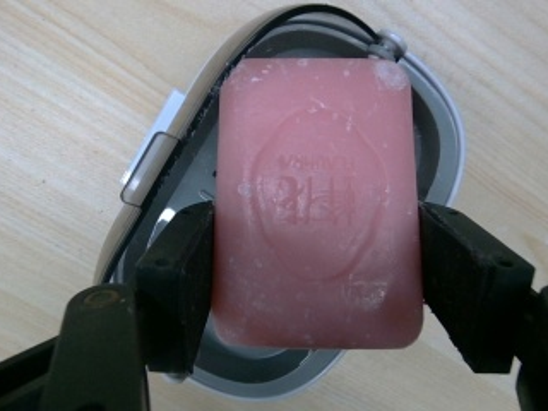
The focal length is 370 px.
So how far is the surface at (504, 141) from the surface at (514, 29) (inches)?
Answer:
1.8 inches
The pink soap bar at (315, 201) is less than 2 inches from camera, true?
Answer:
nope
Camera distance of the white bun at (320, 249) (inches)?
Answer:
not in the image
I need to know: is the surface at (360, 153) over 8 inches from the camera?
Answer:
nope
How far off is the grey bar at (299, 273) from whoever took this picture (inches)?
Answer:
can't see any grey bar
